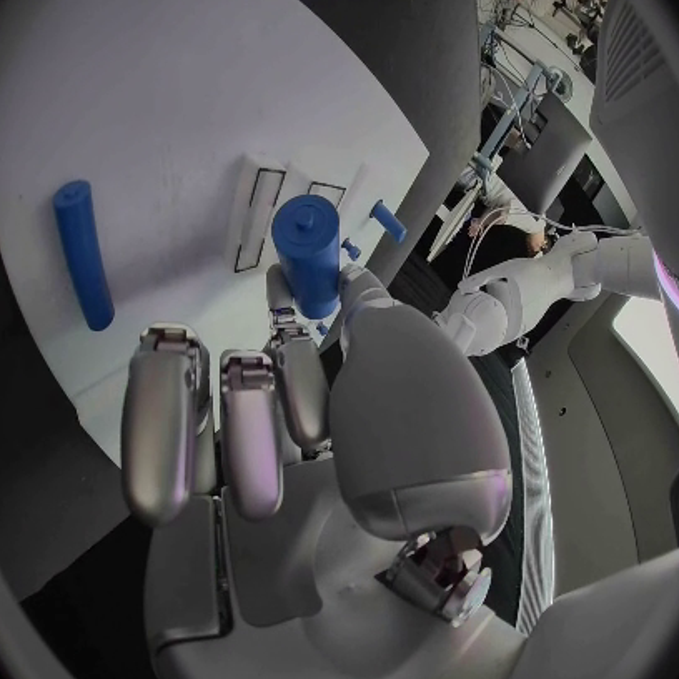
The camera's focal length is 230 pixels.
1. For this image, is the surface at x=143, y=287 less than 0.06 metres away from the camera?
No
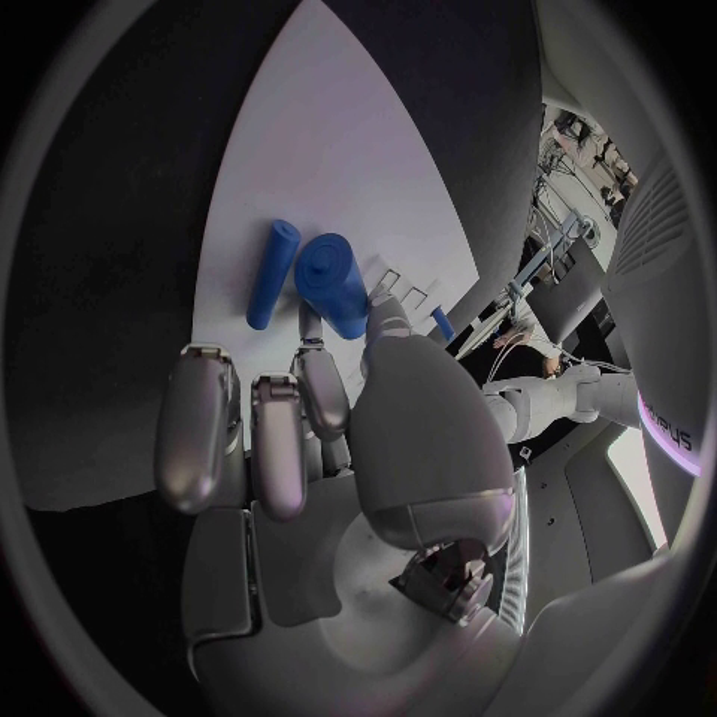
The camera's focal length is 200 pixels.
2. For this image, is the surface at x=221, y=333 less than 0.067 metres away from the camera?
No
